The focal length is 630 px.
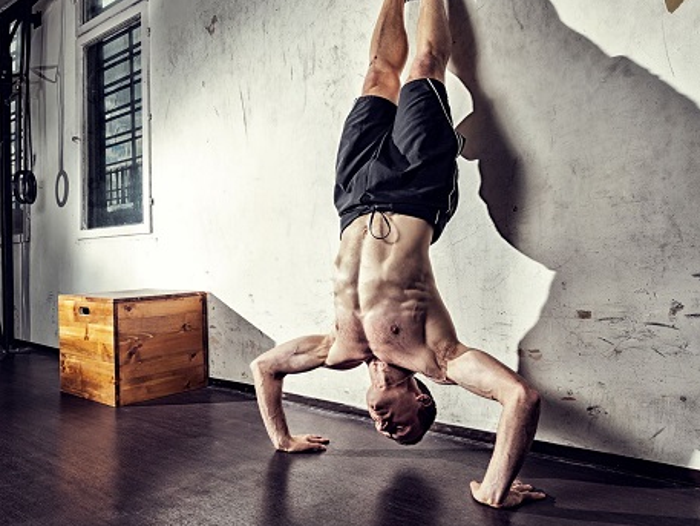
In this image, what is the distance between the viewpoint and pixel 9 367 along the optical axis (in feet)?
15.3

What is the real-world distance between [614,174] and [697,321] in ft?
1.84

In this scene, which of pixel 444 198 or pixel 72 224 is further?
pixel 72 224

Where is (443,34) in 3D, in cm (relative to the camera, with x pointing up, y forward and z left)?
(94, 256, -38)

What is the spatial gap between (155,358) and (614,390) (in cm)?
240

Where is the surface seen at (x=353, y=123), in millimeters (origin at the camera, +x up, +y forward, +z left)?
(567, 2525, -9)

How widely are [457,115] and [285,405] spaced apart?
5.70 ft

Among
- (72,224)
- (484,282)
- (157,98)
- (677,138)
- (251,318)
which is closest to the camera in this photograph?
(677,138)

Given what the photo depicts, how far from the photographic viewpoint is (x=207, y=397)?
3568mm

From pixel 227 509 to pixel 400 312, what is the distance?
0.84 meters

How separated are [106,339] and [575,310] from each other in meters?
2.39

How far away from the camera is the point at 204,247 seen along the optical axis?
3973 mm

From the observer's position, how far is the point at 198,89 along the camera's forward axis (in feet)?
13.1

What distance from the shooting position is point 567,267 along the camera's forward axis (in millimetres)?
2415

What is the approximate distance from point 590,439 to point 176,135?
3.09m

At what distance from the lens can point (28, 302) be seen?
564 centimetres

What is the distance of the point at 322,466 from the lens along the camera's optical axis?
2365 mm

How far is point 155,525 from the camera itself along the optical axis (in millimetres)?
1835

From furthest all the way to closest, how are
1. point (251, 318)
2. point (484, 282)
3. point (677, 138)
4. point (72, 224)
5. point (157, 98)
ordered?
point (72, 224) > point (157, 98) > point (251, 318) > point (484, 282) > point (677, 138)

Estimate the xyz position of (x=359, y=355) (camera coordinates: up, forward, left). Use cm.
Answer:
(-33, 233, -3)

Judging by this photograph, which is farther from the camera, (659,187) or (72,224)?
(72,224)

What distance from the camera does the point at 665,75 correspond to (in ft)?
7.13
